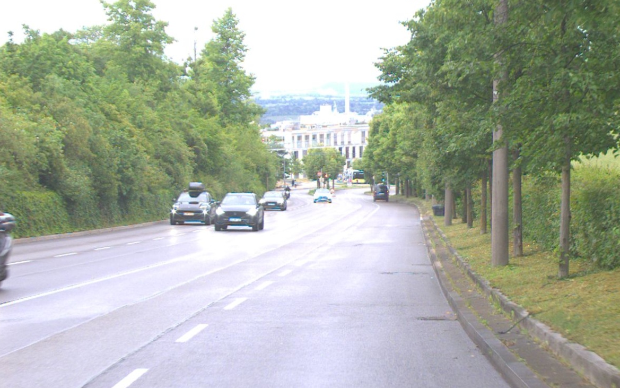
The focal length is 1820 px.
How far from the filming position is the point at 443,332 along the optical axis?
2164 centimetres

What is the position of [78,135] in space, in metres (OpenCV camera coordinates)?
(-8.88, -2.25, 69.69)

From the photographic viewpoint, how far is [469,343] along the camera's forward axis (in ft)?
65.1

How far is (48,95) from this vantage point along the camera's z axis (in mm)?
73331

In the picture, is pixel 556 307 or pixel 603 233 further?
pixel 603 233

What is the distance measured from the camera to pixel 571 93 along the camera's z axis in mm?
25058

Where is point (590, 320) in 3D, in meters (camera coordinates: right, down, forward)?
(2.67, 1.19, 17.31)

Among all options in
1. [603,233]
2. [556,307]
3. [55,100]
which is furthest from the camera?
[55,100]

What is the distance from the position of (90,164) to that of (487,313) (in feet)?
156

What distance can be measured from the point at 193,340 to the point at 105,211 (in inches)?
2113

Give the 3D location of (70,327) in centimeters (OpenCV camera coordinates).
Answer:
(-286, 158, 2164)

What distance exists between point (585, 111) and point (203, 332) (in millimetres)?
6878

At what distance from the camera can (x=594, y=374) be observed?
47.2 feet

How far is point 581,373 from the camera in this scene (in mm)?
14751

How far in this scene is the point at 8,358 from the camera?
17522 millimetres

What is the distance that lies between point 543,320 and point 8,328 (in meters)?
6.43

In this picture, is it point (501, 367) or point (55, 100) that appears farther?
point (55, 100)

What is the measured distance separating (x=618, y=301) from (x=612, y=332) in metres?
2.95

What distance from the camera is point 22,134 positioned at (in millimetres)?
59605

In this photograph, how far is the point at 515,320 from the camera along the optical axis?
21.2 m

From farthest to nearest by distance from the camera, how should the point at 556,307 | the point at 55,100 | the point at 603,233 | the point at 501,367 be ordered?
the point at 55,100 > the point at 603,233 > the point at 556,307 > the point at 501,367

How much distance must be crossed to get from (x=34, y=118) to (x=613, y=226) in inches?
1607
